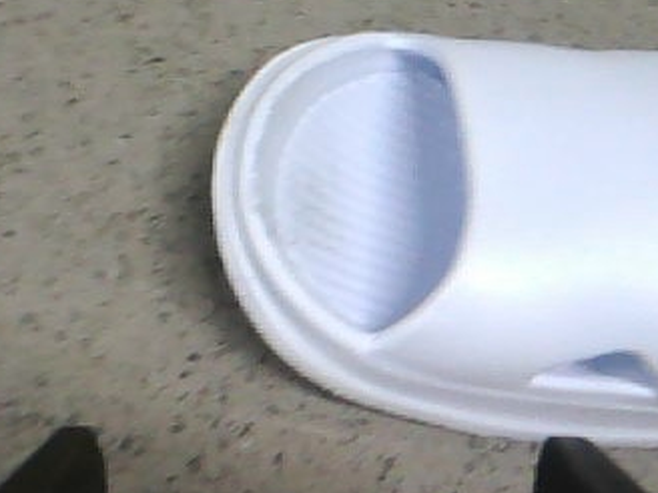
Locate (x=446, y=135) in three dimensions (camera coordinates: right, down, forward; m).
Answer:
(0.026, -0.025, 0.222)

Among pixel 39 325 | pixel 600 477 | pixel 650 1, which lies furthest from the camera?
pixel 650 1

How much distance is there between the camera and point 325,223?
21.1cm

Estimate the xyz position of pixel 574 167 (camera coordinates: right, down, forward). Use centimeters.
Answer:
(5.3, -1.7, 21.4)

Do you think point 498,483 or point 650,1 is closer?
point 498,483

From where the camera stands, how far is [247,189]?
7.73 inches

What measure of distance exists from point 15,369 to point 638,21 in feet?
0.739

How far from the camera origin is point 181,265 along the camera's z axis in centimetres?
22.0

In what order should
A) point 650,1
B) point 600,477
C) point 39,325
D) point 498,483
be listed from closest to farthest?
point 600,477
point 39,325
point 498,483
point 650,1

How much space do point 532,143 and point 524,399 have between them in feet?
0.182

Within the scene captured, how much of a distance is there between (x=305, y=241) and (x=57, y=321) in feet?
0.176

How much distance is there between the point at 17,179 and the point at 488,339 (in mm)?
105

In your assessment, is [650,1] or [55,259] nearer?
[55,259]

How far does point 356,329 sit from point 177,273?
0.045 m

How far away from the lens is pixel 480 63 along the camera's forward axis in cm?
22.6

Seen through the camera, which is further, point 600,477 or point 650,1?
point 650,1

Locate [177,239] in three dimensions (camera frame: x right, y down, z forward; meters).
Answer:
(-0.034, -0.002, 0.222)

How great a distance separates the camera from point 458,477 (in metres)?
0.226

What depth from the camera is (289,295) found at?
19.4 centimetres

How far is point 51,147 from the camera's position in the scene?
0.219 metres

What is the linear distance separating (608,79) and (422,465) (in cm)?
9.9

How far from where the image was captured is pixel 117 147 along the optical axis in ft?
0.740

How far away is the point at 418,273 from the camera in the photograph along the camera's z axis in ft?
0.679
